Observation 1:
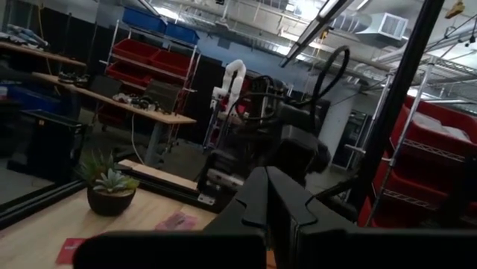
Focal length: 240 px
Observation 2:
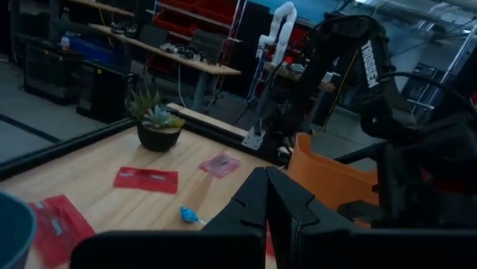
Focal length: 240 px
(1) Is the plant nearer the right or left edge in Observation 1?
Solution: left
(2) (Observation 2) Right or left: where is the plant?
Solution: left
